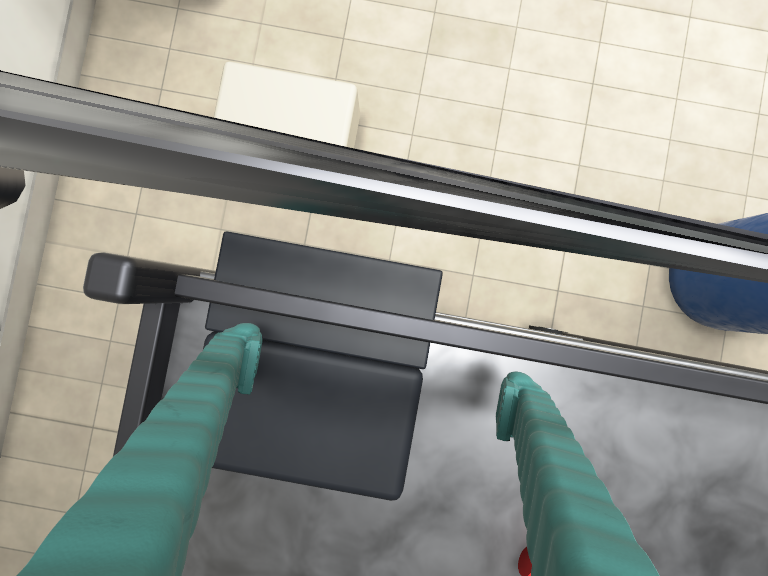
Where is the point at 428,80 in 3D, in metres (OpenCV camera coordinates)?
(0.158, -0.736, 1.301)

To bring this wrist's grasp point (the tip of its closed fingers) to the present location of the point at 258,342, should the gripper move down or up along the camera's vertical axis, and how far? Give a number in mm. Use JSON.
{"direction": "up", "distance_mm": 33}

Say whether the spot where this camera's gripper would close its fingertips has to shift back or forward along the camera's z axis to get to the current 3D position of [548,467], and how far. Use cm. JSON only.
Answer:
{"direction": "back", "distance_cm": 15.9}

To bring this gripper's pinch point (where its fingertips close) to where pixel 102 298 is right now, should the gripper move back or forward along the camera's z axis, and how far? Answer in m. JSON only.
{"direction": "back", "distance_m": 0.034}

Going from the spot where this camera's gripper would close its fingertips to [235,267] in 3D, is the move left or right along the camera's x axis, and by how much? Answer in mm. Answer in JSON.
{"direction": "left", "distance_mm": 128}

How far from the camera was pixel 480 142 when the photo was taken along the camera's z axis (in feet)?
4.249

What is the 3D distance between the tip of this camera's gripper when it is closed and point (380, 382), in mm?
30

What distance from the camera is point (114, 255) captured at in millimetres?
263

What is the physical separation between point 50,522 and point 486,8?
7.694ft

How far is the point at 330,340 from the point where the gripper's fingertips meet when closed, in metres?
0.058

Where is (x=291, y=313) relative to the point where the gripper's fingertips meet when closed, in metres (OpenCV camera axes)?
(-0.076, -0.049, 0.024)

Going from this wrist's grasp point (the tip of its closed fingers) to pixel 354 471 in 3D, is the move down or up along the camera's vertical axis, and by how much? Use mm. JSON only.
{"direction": "down", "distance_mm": 89}

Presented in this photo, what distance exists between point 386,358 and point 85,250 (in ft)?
4.684

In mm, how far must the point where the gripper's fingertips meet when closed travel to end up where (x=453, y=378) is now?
95

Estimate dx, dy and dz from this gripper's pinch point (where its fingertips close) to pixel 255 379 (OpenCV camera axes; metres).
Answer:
(-0.109, 0.009, 0.027)

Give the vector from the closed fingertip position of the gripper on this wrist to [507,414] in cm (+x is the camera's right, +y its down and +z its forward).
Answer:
(8.9, 1.6, -4.2)

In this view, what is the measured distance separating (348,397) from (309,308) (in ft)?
0.279

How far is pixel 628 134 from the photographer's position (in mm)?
1298

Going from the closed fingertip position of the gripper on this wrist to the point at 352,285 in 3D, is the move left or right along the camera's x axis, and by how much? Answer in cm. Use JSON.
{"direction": "left", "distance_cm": 2.4}

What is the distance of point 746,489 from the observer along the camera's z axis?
0.353m
